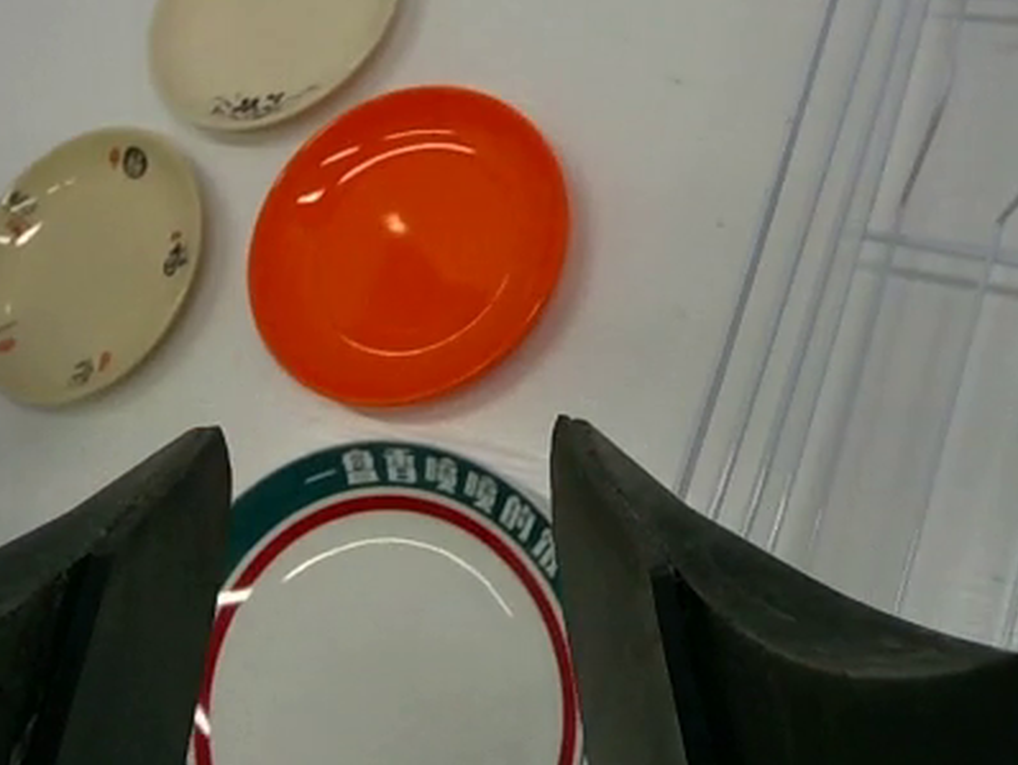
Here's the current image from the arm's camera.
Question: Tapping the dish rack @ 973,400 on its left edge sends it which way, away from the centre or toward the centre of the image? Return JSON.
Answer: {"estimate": "away from the centre"}

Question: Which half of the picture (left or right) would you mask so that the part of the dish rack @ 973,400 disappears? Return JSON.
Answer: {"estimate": "right"}

